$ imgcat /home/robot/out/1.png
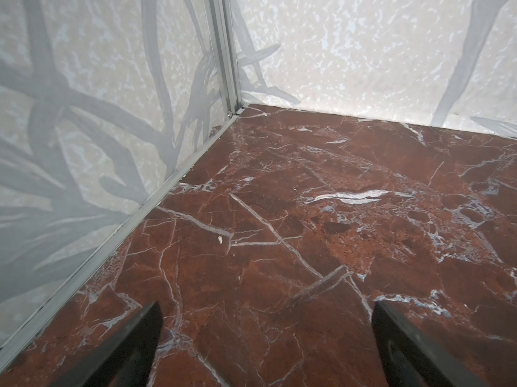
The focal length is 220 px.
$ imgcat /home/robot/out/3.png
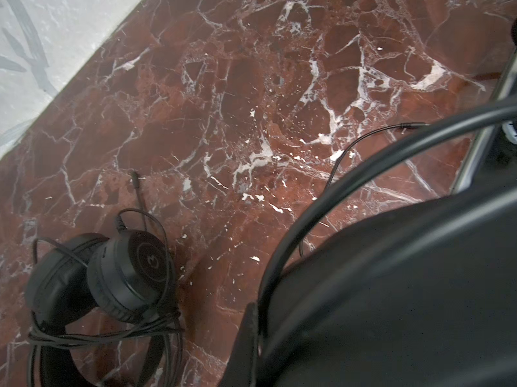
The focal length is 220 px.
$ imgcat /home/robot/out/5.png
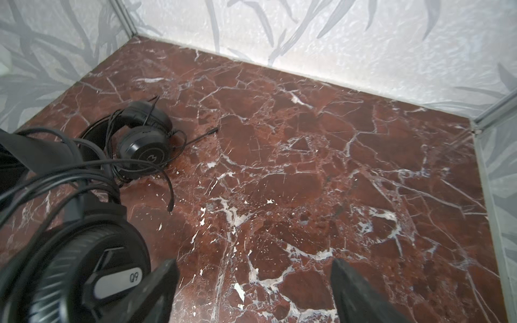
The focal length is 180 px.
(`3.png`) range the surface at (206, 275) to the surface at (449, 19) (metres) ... 0.562
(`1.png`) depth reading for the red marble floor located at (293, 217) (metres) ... 0.240
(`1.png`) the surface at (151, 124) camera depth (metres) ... 0.331
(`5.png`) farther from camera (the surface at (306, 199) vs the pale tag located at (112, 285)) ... surface at (306, 199)
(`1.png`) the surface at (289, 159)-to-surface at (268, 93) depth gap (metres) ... 0.145
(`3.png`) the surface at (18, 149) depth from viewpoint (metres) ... 0.447
